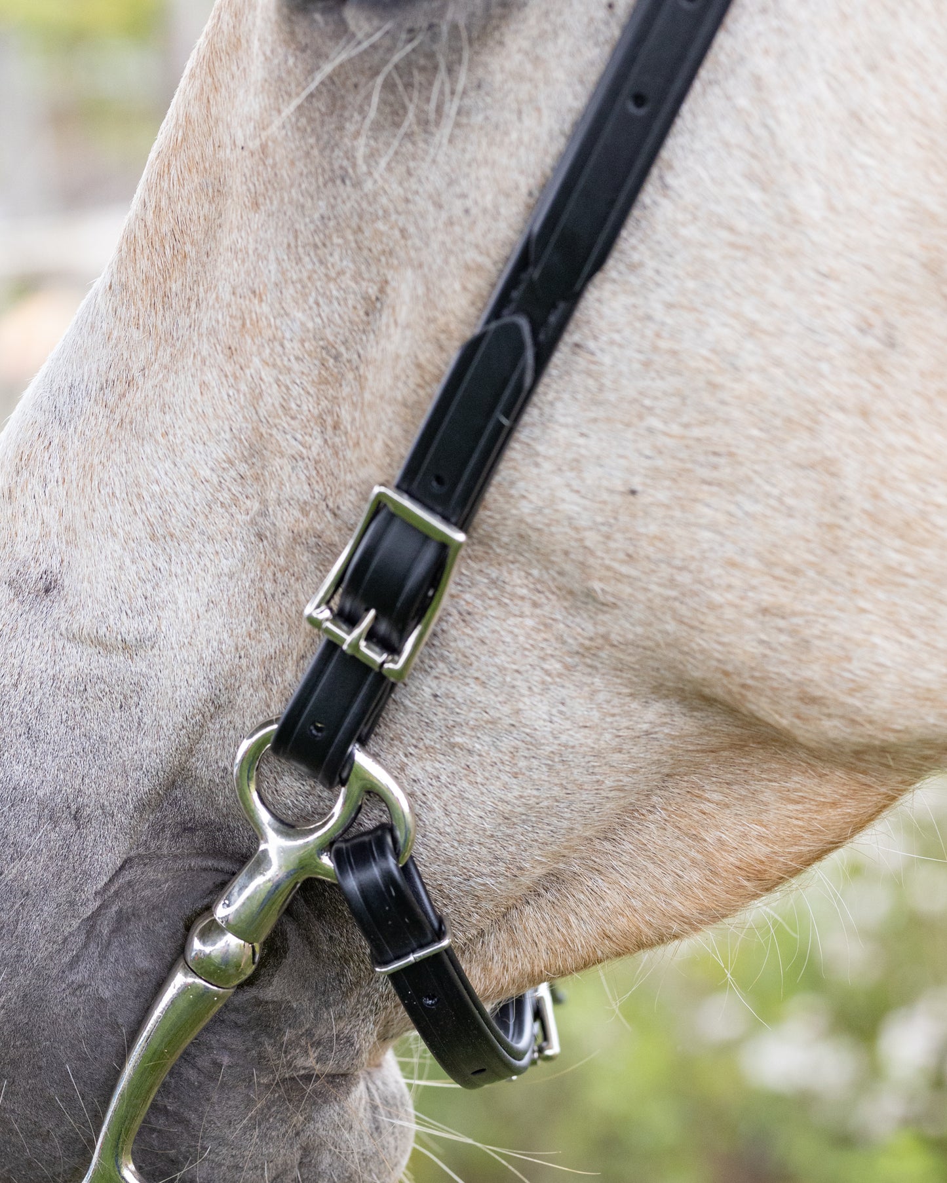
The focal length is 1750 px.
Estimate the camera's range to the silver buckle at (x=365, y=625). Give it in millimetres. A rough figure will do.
390
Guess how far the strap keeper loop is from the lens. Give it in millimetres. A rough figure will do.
413
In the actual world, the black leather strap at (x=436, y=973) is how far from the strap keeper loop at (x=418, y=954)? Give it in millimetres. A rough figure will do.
9
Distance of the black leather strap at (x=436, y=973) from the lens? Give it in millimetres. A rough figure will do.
419
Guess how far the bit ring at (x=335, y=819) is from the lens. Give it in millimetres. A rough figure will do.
409
